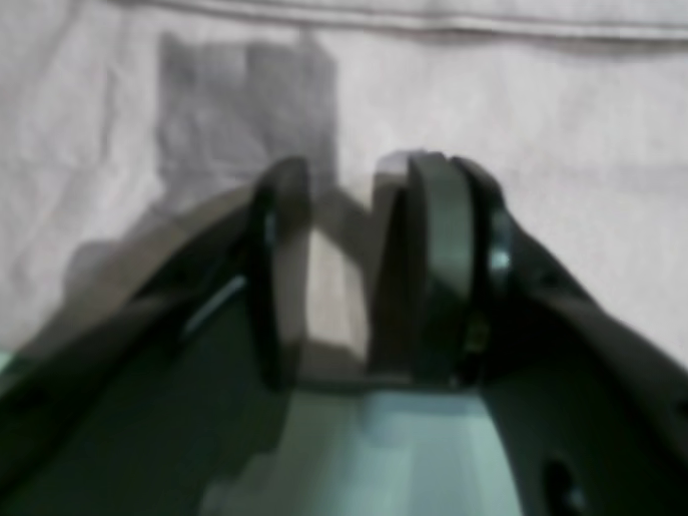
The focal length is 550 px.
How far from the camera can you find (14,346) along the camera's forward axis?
0.125 metres

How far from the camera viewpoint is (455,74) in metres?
0.130

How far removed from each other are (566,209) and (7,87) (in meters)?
0.135

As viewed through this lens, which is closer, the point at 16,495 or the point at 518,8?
the point at 16,495

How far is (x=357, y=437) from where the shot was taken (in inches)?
4.91

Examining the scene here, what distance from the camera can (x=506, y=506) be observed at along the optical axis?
0.123 meters

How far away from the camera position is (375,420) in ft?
0.408

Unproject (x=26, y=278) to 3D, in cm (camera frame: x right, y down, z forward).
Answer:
(-7.0, 0.4, 12.5)

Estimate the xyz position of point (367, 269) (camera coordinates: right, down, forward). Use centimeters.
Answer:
(0.5, 0.2, 12.0)

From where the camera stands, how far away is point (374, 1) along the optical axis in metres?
0.127

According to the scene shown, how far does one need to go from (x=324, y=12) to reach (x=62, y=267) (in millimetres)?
84

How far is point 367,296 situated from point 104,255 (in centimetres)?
5.9

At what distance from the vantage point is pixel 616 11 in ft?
0.415

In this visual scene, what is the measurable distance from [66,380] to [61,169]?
79 millimetres

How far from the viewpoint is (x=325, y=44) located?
127 mm

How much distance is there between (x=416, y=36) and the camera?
13.0 cm

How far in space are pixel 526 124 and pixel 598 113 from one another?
18 millimetres

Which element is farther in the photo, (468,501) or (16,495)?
(468,501)

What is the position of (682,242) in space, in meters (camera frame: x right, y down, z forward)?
(0.081, -0.004, 0.126)

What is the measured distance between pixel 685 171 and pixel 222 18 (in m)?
0.118
